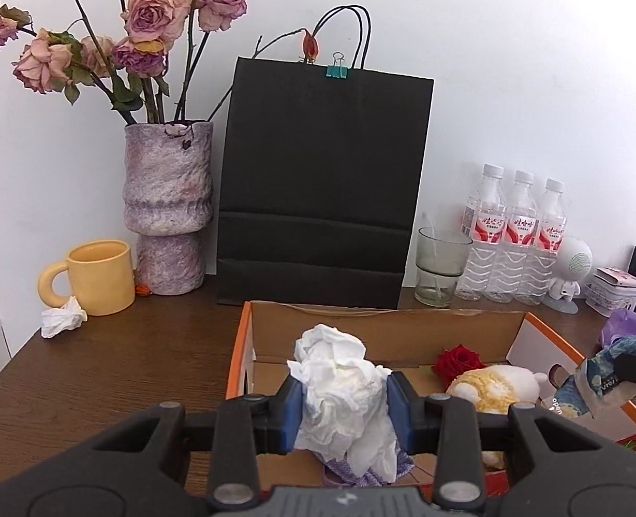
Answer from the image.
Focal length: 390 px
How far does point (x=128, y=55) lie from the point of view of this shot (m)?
0.332 m

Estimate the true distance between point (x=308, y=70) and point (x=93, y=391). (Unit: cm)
44.2 cm

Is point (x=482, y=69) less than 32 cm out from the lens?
nope

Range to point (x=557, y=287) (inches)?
24.3 in

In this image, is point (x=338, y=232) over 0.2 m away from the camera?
yep

